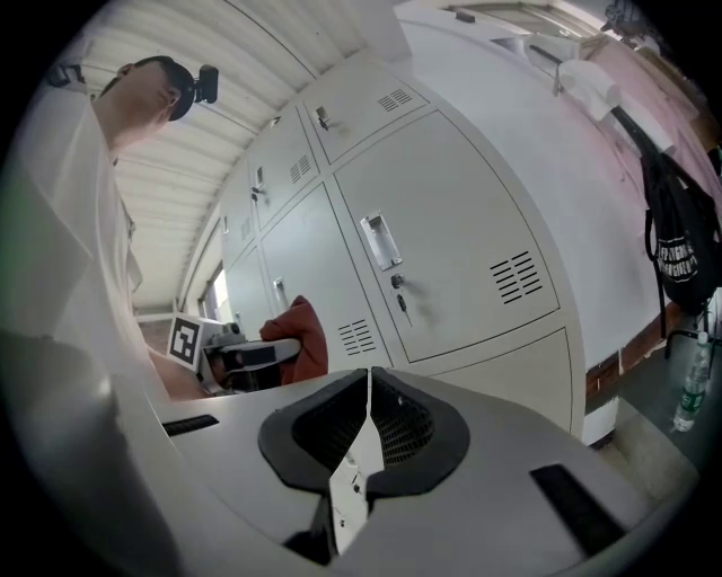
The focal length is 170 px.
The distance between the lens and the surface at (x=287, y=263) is 401 mm.
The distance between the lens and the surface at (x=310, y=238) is 365 mm.
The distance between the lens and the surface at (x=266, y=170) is 465 mm.
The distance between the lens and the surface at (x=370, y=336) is 303 mm.
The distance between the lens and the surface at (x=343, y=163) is 326 mm.
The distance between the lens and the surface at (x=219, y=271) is 2397 mm.
